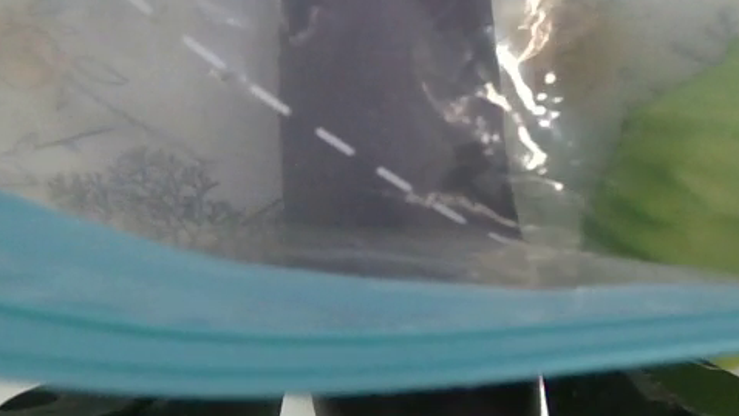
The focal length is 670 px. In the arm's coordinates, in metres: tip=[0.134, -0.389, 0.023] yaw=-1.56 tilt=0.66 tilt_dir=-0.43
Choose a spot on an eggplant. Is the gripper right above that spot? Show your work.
Eggplant: at (388, 81)
Spot straight below the gripper: (412, 281)
Error right in the image ≈ -0.003 m
Error up in the image ≈ 0.044 m
Image right, in the arm's axes = (cos(yaw), sin(yaw)) = (cos(-1.56), sin(-1.56)) = (0.011, -1.000)
Image up, in the arm's axes = (-sin(yaw), cos(yaw)) = (1.000, 0.011)
Move = error right × image right + error up × image up = -0.003 × (0.011, -1.000) + 0.044 × (1.000, 0.011) = (0.044, 0.003) m
Goal = tip + move = (0.134, -0.389) + (0.044, 0.003) = (0.178, -0.386) m
Distance to move = √(0.044² + 0.003²) = 0.044 m
Lined up (within 0.02 m)? 0.044 ≥ 0.02, so no
